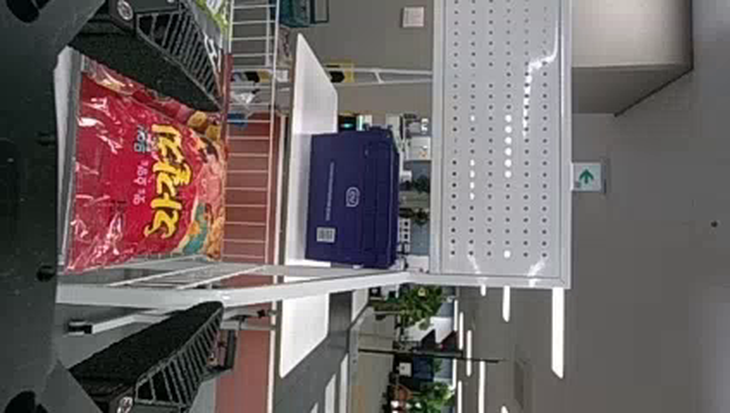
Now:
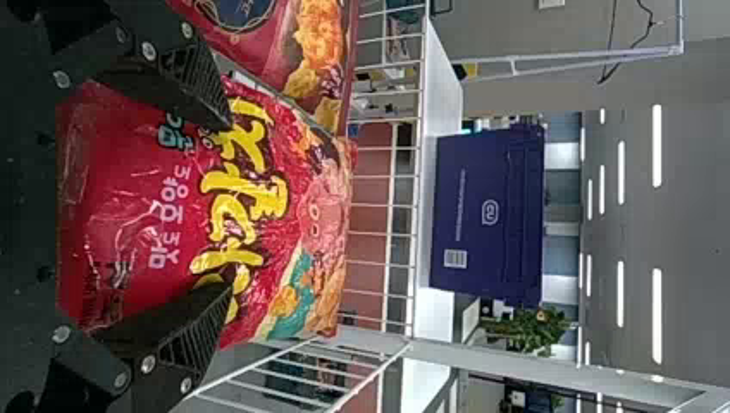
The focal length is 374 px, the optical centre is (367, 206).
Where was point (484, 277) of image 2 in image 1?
[347, 248]
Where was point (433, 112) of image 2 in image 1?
[306, 114]
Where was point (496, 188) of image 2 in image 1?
[357, 178]
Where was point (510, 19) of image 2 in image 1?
[380, 33]
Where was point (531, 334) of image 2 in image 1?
[413, 309]
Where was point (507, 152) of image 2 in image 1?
[365, 149]
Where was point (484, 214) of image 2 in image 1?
[348, 198]
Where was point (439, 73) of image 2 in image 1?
[313, 81]
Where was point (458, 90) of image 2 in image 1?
[332, 95]
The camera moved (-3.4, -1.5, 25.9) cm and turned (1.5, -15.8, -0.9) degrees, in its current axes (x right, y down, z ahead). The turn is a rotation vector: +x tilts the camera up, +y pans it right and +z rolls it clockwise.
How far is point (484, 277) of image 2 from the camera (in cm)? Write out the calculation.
Match in image 1: (347, 248)
Lens distortion: small
Without the rotation = (347, 248) rotated by (-1.5, 15.8, 0.9) degrees = (451, 260)
Shift in x = 451 - 484 = -33 px
Pixels from centre = 451 - 367 = 84 px
Depth = (focal length * move right - pixels from centre * move ahead) / shift = (374 * (-3.4) - 84 * 25.9) / (-33) = (-1271.6 - 2175.6) / (-33) = -3447.2 / (-33) = 104.5 cm
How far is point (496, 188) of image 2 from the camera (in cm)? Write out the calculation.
Match in image 1: (357, 178)
Lens distortion: small
Without the rotation = (357, 178) rotated by (-1.5, 15.8, 0.9) degrees = (462, 188)
Shift in x = 462 - 496 = -34 px
Pixels from centre = 462 - 367 = 95 px
Depth = (focal length * move right - pixels from centre * move ahead) / shift = (374 * (-3.4) - 95 * 25.9) / (-34) = (-1271.6 - 2460.5) / (-34) = -3732.1 / (-34) = 109.8 cm
